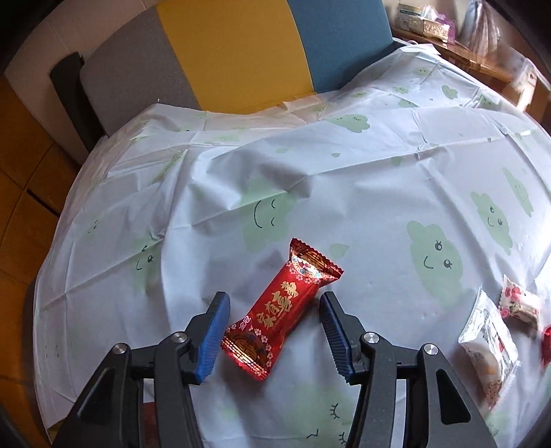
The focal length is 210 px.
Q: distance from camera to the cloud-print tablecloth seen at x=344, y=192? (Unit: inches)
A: 5.8 inches
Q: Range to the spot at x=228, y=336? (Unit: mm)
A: 111 millimetres
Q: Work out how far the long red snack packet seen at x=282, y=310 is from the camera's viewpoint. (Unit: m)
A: 0.108 metres
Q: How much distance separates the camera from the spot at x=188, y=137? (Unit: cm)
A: 30.1 centimetres
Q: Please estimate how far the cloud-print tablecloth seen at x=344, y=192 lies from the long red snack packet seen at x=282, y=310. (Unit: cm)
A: 9.6 centimetres
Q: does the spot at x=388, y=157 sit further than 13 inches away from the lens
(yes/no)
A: no
